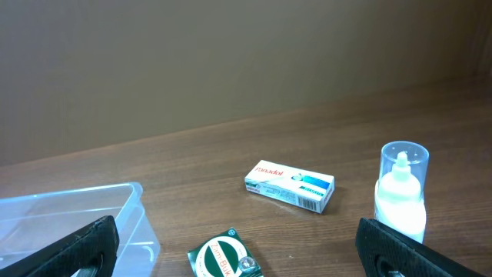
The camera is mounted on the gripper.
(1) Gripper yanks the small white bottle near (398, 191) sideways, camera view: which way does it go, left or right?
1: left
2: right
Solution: 1
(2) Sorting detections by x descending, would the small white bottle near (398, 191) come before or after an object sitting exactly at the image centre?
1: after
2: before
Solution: 2
